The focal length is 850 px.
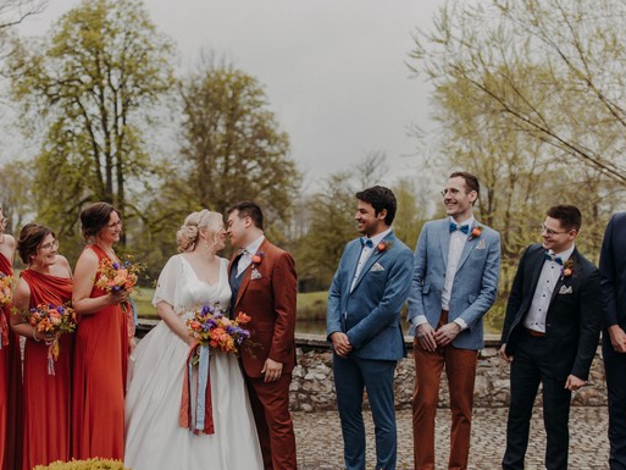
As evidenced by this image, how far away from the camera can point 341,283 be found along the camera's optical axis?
252 inches

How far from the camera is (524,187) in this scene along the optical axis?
63.3 ft

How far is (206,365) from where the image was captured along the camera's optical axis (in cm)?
606

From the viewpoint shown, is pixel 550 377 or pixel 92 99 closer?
pixel 550 377

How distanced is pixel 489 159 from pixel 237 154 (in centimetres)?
1382

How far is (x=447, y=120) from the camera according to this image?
16045 mm

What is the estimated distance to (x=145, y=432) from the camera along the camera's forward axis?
20.1ft

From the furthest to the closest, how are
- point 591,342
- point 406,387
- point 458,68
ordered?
point 458,68 → point 406,387 → point 591,342

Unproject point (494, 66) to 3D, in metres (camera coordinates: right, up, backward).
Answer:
(2.89, 2.68, -13.93)

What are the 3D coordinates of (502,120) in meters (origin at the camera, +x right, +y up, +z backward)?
(3.05, 1.85, -14.07)

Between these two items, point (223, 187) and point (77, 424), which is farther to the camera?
point (223, 187)

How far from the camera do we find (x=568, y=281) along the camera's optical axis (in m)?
6.21

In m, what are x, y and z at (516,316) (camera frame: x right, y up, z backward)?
(1.52, -0.62, -6.42)

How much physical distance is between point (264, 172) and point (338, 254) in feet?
16.4

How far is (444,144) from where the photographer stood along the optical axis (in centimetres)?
1594

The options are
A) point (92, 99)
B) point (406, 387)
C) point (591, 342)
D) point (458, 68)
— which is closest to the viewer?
point (591, 342)

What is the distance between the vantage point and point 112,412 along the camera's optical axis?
6.06 meters

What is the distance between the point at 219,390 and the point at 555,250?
2.67 m

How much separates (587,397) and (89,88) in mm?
19902

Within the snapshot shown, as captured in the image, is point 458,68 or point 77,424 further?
point 458,68

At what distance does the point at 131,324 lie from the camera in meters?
6.60

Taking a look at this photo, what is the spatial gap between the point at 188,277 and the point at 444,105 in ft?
33.1

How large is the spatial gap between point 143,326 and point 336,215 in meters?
23.6
